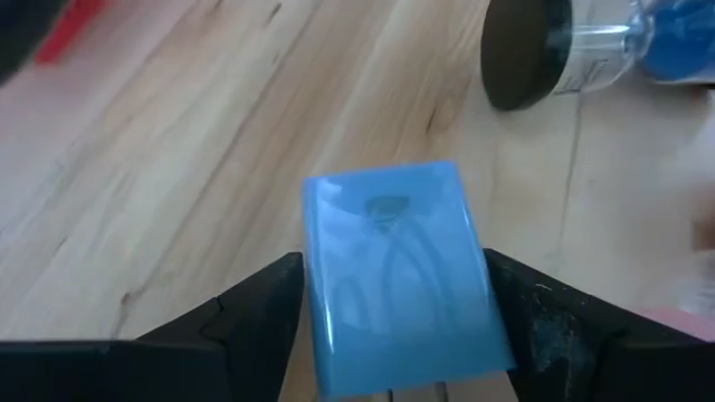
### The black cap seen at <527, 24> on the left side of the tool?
no

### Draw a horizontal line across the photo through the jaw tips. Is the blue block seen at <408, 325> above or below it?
below

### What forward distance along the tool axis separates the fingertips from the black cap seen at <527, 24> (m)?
0.030 m

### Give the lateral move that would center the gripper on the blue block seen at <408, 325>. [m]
right 0.001 m

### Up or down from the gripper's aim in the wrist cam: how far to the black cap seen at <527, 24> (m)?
up 0.070 m

